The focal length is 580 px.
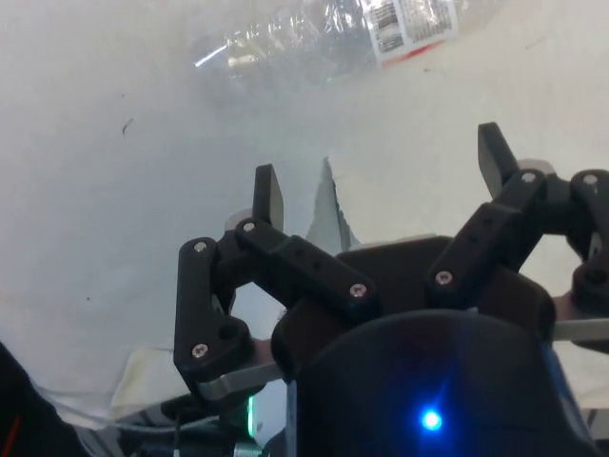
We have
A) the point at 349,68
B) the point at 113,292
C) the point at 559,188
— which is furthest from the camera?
the point at 113,292

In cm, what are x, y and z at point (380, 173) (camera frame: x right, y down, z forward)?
(6.1, -5.4, 47.4)

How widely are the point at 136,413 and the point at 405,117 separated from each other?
483mm

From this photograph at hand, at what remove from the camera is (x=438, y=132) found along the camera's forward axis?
0.45 metres

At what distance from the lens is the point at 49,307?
1.931 ft

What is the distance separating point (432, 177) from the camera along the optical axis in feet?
1.57

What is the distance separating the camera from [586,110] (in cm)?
43.7

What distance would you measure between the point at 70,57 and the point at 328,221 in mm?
238

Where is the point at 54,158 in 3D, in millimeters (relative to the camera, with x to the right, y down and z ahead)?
(-200, -64, 464)

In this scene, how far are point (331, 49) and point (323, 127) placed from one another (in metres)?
0.11

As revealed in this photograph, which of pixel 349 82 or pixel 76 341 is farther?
pixel 76 341

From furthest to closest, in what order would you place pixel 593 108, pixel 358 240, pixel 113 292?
pixel 113 292
pixel 358 240
pixel 593 108

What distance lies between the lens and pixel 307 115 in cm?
43.8

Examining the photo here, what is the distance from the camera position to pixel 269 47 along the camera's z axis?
0.37 m

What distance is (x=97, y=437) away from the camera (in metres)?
0.77

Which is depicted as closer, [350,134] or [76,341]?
[350,134]

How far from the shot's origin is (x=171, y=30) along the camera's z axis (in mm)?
394

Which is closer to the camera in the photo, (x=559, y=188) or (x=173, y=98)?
(x=559, y=188)

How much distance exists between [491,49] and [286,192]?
191 mm

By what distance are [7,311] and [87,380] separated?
0.13m

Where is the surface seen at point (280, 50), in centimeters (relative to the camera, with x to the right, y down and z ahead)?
(-1.6, -11.4, 35.3)

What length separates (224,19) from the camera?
0.39 metres

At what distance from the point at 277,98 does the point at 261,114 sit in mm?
19
